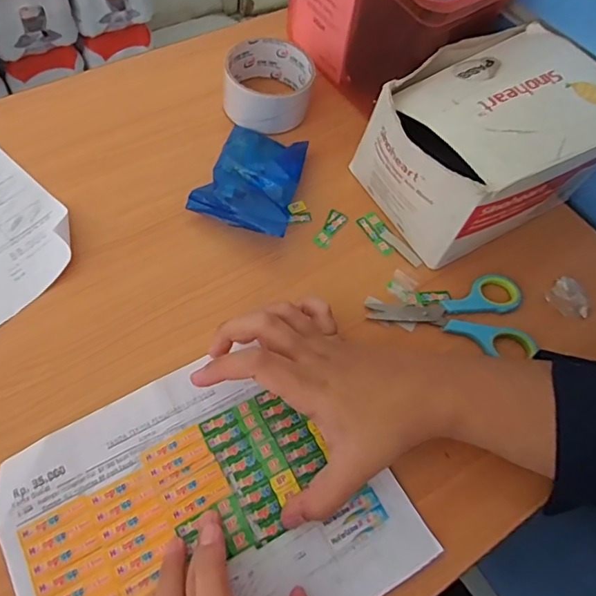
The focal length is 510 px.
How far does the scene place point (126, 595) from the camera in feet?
0.94

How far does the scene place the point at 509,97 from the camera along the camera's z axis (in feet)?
1.19

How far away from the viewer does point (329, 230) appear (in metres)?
0.41

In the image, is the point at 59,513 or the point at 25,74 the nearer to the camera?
the point at 59,513

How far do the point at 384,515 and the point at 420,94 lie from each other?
0.939 ft

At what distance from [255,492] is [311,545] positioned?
43 mm

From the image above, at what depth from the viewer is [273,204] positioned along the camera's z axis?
38.0 cm

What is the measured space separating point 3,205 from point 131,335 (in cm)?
15.3

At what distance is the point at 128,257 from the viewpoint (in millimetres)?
379

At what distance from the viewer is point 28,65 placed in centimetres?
116.9

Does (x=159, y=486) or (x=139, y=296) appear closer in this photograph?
(x=159, y=486)

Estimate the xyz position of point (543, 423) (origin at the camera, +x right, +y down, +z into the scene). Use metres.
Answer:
(0.137, 0.069, 0.319)

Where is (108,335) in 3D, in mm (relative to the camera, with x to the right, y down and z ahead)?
(-140, 27, 362)

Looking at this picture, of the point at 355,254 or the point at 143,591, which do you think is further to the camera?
the point at 355,254

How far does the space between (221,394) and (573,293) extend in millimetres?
280

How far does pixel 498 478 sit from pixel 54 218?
36.1cm

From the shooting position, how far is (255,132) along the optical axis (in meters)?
0.44

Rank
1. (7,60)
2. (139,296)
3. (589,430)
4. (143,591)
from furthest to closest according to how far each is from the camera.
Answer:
(7,60), (139,296), (589,430), (143,591)

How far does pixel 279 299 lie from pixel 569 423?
199 mm

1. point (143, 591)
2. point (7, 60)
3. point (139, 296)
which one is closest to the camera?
point (143, 591)

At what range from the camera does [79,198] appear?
1.267 ft

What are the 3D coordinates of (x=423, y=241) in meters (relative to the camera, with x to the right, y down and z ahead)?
(0.094, -0.045, 0.400)

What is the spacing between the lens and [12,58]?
1122 mm
